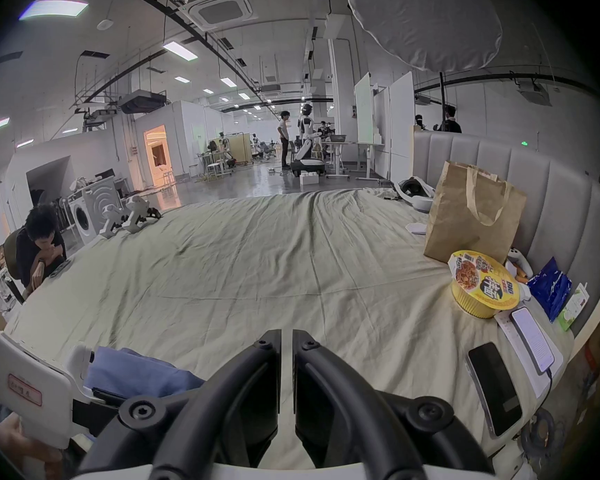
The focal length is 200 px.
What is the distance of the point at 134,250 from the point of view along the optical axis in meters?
0.571

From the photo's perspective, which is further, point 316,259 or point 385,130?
point 385,130

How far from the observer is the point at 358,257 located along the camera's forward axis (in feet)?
1.567

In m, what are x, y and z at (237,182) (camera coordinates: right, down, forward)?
(-1.442, -1.342, 4.343)

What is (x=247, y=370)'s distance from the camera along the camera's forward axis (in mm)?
65

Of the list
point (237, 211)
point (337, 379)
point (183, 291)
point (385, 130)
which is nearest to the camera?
point (337, 379)

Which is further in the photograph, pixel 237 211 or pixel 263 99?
pixel 263 99

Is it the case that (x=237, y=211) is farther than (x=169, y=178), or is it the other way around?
(x=169, y=178)

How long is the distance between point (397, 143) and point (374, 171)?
56.91 inches

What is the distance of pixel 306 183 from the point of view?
11.345 feet

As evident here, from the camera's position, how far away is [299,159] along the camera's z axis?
4023 mm

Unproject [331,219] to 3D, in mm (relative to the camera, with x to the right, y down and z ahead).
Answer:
(110, -73, 693)

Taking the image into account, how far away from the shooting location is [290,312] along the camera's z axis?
33.5cm

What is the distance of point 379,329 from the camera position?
0.291 m

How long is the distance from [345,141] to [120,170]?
7.329 metres

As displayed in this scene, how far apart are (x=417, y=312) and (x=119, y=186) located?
808.9 cm

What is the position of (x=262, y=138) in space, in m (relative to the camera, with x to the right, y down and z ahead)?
(-1.264, -3.631, 6.406)

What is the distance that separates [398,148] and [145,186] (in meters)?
7.916

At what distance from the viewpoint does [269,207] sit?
2.778ft

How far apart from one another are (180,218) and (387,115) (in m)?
3.595

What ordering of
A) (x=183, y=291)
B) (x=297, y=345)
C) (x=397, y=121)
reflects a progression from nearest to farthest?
(x=297, y=345) < (x=183, y=291) < (x=397, y=121)

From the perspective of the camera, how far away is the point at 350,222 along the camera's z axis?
0.663 metres

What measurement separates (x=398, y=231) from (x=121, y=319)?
0.787 meters
